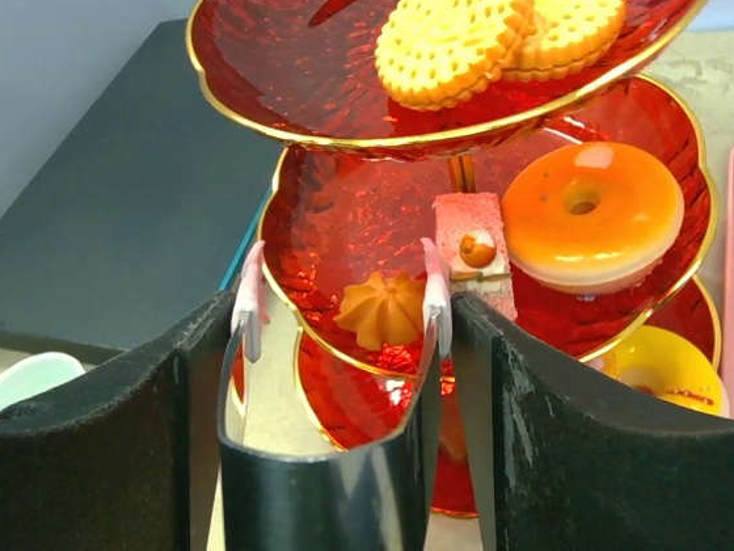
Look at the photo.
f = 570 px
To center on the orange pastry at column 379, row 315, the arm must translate right.
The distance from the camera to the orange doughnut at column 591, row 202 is 0.230 meters.
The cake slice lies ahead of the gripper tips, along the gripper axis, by 0.062 meters.
